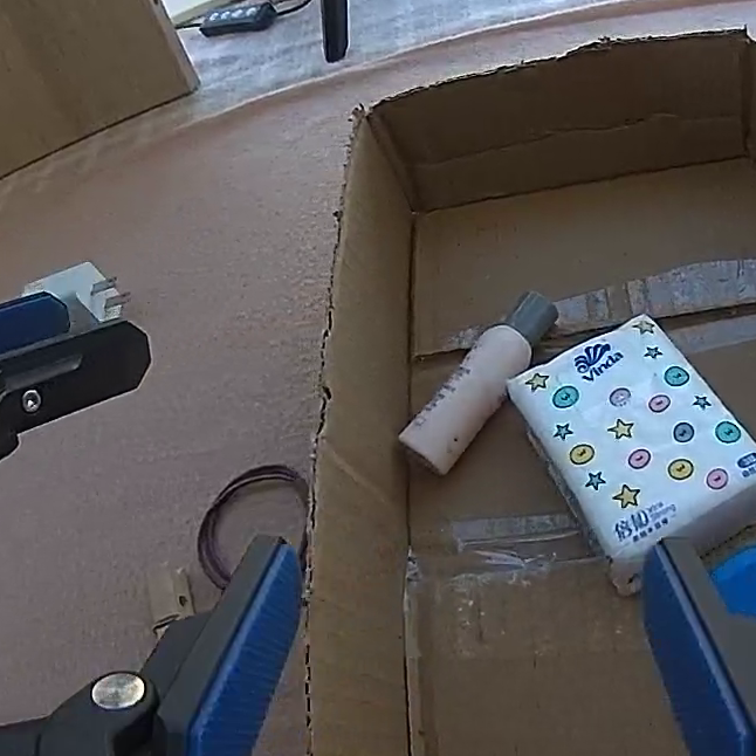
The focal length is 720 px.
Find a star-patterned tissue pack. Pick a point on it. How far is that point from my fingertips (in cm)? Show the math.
Where the fingertips would meet: pixel (474, 565), depth ~ 12.9 cm
Star-patterned tissue pack: pixel (643, 448), depth ~ 20.2 cm
Ahead = object depth - fingertip depth = 20.2 - 12.9 = 7.3 cm
Right of the fingertips ~ 4.9 cm
Down from the fingertips ~ -1.3 cm
Distance = sqrt(ahead**2 + right**2 + down**2) = sqrt(7.3**2 + 4.9**2 + (-1.3)**2) = 8.9 cm
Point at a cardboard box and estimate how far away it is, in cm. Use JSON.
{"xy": [487, 701], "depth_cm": 20.3}
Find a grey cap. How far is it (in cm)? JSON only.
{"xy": [533, 316], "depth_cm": 25.4}
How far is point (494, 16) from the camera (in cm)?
40.9
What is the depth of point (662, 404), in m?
0.210
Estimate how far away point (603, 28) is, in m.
0.374
